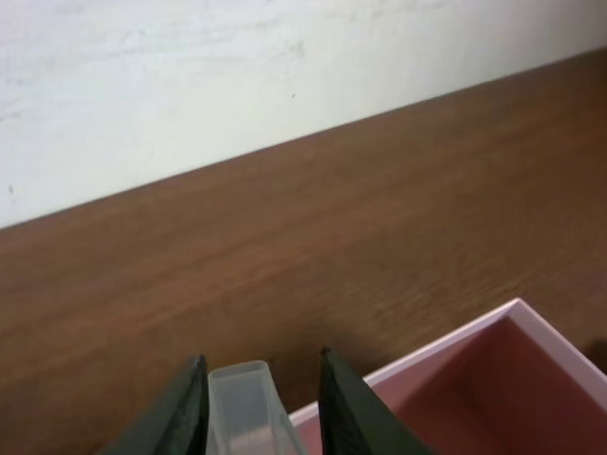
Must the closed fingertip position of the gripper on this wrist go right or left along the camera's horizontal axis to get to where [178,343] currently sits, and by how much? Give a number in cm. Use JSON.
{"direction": "left", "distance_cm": 7.5}

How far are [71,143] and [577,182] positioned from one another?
469 millimetres

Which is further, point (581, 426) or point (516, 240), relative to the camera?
point (516, 240)

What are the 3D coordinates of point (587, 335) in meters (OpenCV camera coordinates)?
(0.197, 0.075, 0.301)

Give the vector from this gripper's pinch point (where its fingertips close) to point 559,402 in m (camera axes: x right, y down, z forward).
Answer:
(0.126, 0.046, 0.102)

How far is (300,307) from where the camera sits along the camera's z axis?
29.7cm

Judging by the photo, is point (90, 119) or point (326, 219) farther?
point (326, 219)

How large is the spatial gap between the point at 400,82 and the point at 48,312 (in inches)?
16.48

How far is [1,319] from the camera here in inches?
10.60

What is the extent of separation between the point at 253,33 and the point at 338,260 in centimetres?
20.0

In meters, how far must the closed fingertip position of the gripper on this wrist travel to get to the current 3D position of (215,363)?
0.183

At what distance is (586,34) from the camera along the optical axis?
628 mm

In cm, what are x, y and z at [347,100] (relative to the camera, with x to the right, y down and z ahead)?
(4.6, -13.7, 44.9)

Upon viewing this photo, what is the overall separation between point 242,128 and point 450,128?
0.242m

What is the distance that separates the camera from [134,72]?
0.305 metres

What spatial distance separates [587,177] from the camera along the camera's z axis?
0.434 meters

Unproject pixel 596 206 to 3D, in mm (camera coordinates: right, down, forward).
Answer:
(270, -19, 401)

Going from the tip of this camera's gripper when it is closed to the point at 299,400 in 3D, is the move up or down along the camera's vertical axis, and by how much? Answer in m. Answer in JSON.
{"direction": "down", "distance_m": 0.072}

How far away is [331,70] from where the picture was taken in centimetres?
40.9

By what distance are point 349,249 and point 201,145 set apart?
170mm

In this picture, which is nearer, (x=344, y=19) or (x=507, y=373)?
(x=507, y=373)

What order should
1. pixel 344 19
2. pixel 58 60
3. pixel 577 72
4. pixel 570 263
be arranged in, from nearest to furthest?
pixel 58 60 < pixel 570 263 < pixel 344 19 < pixel 577 72

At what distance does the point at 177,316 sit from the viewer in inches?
11.16

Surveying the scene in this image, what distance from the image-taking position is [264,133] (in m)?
0.416

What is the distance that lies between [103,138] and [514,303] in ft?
1.021

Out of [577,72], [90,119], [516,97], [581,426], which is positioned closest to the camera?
[581,426]

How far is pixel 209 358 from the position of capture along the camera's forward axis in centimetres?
26.5
